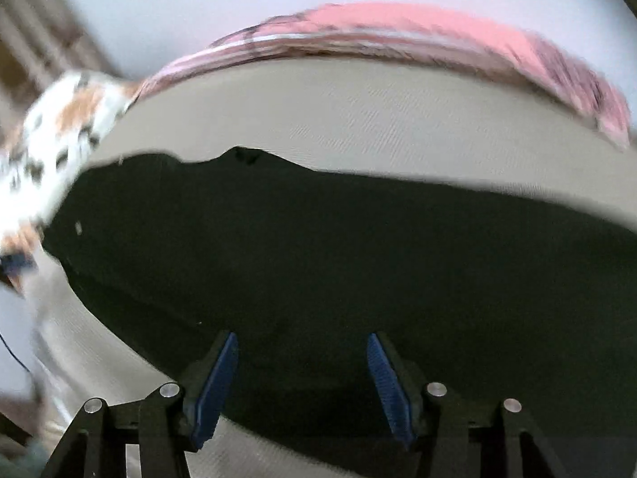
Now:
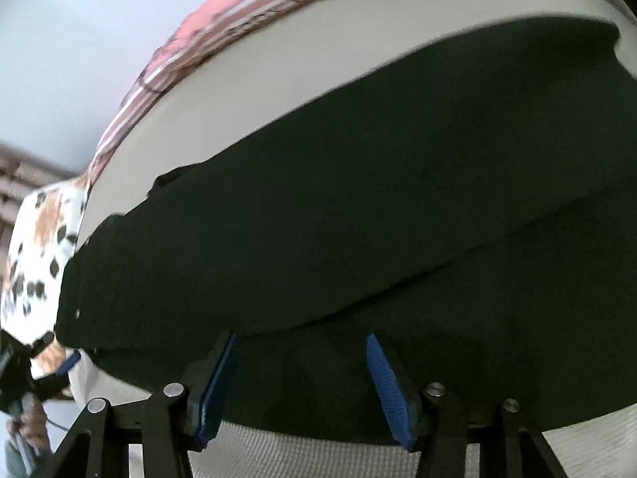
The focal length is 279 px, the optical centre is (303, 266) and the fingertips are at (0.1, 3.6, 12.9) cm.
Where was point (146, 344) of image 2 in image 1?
[145, 299]
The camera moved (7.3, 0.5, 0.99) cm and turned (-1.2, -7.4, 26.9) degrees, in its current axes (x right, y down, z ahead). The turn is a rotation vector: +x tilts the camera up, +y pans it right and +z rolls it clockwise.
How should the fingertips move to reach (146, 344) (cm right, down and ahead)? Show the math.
Same point in image 1: (145, 299)
Lens distortion: too large to triangulate
Depth by eye ≈ 21.2 cm
Right of the camera ≈ -13.9 cm
Down from the camera ≈ 6.8 cm
Offset = (right, down, depth) − fingertips = (-13.9, 6.8, 21.2) − (0.1, 3.6, 12.9) = (-14.0, 3.2, 8.3) cm
If I closed now, would that point be between the fingertips? no
